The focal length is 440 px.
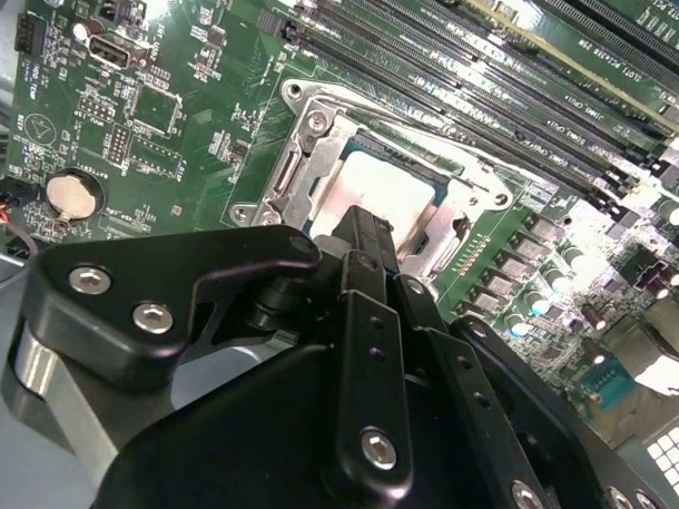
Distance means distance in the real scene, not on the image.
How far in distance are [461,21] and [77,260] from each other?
5.62 inches

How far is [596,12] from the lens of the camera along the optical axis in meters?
0.143

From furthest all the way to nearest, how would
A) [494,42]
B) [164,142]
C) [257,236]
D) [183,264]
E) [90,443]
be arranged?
[164,142] → [494,42] → [257,236] → [183,264] → [90,443]

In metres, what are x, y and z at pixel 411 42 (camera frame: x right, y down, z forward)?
(0.025, -0.075, 0.155)

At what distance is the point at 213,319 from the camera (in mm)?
96

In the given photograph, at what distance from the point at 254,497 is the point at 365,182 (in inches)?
5.32

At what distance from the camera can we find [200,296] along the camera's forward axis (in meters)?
0.085

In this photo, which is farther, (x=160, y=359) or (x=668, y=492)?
(x=668, y=492)

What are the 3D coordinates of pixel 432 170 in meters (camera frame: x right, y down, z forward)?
(0.037, -0.034, 0.178)

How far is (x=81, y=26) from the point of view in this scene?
0.146 m

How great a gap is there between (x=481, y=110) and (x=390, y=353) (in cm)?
11.9

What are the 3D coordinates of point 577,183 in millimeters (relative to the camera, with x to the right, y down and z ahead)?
(97, -29, 181)

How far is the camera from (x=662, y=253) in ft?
0.651

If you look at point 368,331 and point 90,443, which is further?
point 368,331

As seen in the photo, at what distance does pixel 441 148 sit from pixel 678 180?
10.0 cm

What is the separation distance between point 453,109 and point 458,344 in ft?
0.335

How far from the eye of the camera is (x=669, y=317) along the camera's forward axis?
0.202 m

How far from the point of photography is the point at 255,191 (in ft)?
0.612

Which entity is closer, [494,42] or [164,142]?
[494,42]

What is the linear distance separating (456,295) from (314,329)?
0.121 m

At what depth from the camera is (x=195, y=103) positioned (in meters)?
0.169

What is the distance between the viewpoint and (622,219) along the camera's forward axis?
17.1 cm

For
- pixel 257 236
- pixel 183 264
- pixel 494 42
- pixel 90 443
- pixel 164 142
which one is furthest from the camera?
pixel 164 142
